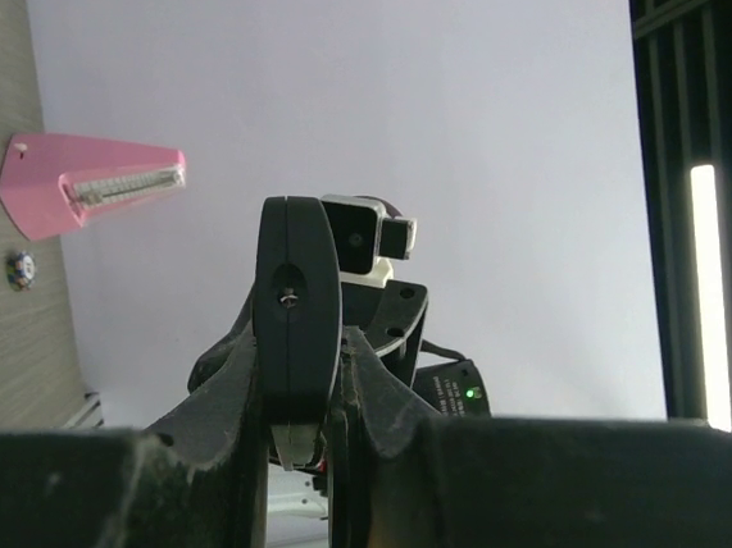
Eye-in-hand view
The range from the camera to the surface at (718, 99) is 87 inches.
The estimated distance from the surface at (278, 153) to the surface at (435, 282) is 13 inches.
The depth of the surface at (33, 245) is 26 inches.
The camera sees the surface at (604, 373) at a depth of 38 inches.
The surface at (22, 252) and the surface at (604, 373) sit about 35 inches from each other.
